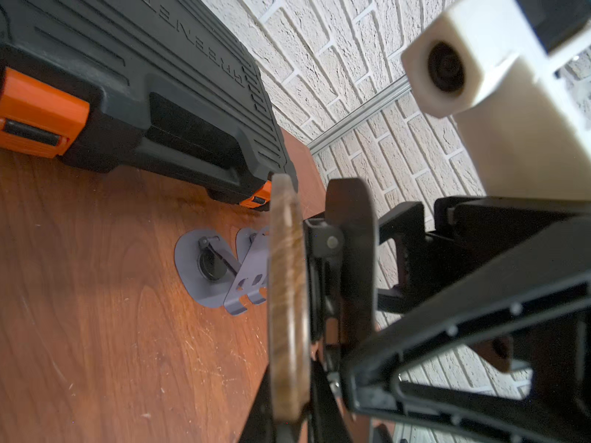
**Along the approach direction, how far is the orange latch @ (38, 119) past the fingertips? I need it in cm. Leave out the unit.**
9.5

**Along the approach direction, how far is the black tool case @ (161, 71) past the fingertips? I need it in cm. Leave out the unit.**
18.6

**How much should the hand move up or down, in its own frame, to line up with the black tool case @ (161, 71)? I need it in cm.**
10.4 up

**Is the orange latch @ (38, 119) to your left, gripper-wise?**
yes

